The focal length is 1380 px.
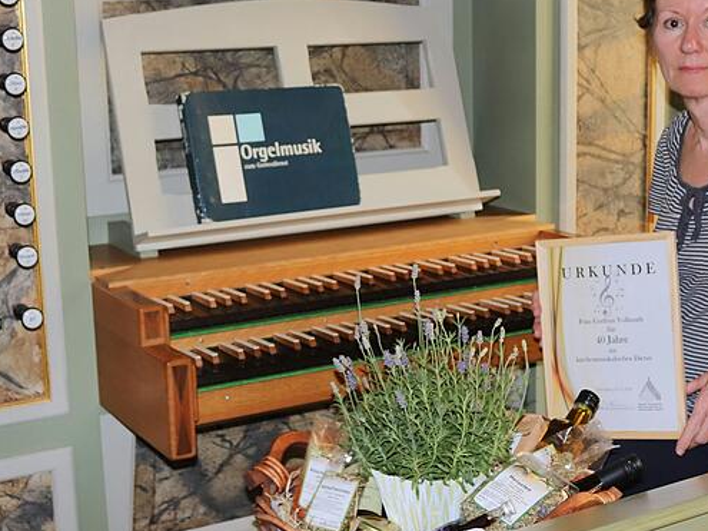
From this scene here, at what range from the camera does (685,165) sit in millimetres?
2289

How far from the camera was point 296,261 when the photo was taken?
2968mm

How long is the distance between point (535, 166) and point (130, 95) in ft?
3.37

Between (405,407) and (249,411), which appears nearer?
(405,407)

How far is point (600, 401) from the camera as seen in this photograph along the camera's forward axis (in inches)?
84.4

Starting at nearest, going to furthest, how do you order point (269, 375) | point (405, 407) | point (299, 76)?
1. point (405, 407)
2. point (269, 375)
3. point (299, 76)

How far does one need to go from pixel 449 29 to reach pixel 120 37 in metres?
0.93

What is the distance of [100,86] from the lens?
123 inches

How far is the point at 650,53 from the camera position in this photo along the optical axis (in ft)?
11.4

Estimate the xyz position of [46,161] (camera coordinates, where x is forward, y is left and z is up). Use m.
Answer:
(2.81, 0.62, 0.21)

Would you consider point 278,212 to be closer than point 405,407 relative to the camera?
No

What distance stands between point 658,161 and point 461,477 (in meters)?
1.01

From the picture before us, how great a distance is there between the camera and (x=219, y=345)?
278 centimetres

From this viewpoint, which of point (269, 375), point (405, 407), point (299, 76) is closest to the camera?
point (405, 407)

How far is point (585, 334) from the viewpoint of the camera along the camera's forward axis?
85.7 inches

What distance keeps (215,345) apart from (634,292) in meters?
0.97

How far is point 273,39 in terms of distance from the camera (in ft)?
10.6

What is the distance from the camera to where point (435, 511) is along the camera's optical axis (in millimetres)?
1615

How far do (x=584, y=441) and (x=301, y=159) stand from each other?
4.93 feet

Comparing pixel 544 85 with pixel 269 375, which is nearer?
pixel 269 375

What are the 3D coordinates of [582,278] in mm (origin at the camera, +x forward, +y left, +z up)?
(2165, -362, -20)

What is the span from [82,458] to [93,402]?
13 cm

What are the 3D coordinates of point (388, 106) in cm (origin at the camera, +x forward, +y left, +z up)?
(338, -8, 39)
